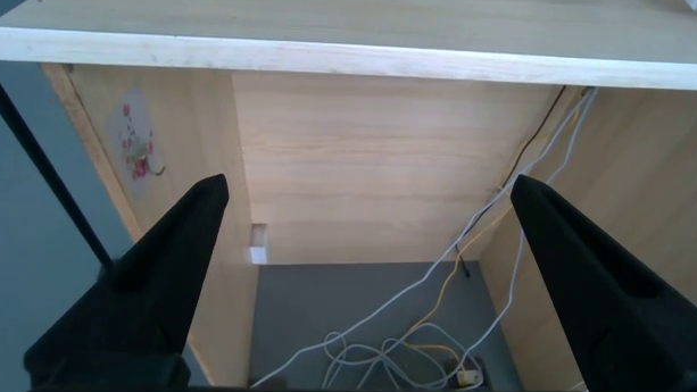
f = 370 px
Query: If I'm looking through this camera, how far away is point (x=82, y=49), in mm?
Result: 224
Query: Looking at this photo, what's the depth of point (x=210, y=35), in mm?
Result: 224
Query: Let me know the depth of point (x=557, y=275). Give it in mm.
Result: 107
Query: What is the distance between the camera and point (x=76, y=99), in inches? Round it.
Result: 10
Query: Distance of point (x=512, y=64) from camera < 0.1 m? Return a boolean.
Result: false
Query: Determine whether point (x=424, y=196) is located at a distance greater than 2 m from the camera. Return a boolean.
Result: false
